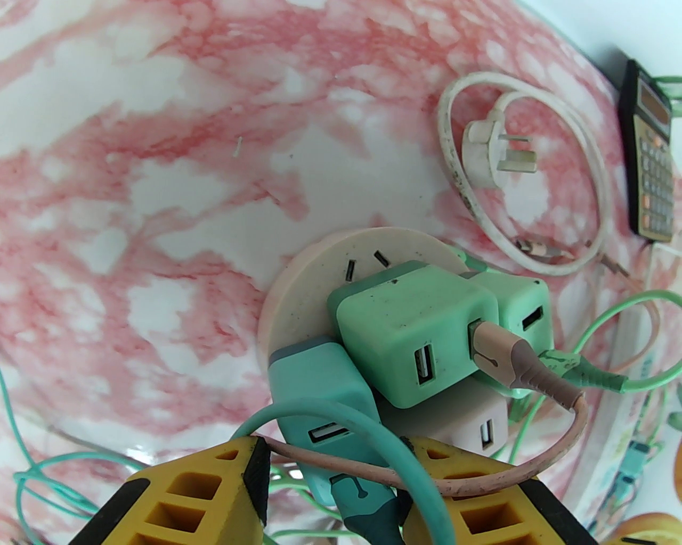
Prompt: Say whether the beige plug seen at (469, 420) is less than 110 mm from the pincer tips. Yes or no?
Response: Yes

Prompt: What's the vertical misalignment between the gripper heading and the teal plug seen at (320, 383), seen in the wrist cam?
Response: Up: 10 mm

Prompt: Does the direction the gripper faces take it within 20 mm of the mint plug seen at (404, 330)? Yes or no?
Response: No

Prompt: The teal plug seen at (320, 383) sideways from the fingers: how far?
Response: Right: 3 mm

Prompt: How far forward must the end effector still travel before its fingertips draw level with the mint plug seen at (404, 330)?
Response: Approximately 16 mm

Prompt: how far ahead along the gripper direction is the teal plug seen at (320, 383)
Response: Approximately 13 mm

